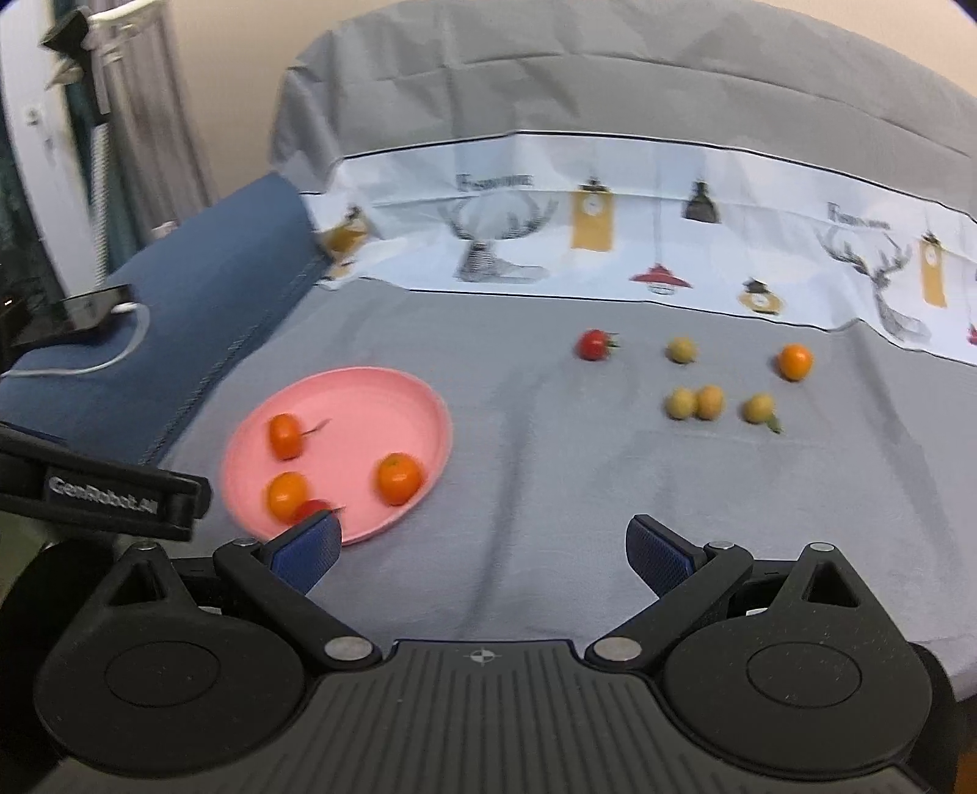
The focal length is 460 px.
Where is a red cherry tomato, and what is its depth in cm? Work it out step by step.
Position in the image: (595, 346)
Edges: (576, 345), (617, 345)
Size in the image = 617 - 576 = 41 px
Actual size ≈ 4.2 cm
Distance from the camera = focal length * actual size / size in the image = 460 * 4.2 / 41 = 47.1 cm
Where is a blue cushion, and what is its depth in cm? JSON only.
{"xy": [218, 285], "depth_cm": 44.6}
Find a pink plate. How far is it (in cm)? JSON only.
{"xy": [378, 411], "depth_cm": 41.6}
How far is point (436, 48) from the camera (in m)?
0.54
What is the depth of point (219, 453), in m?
0.38
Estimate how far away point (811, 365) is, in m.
0.39
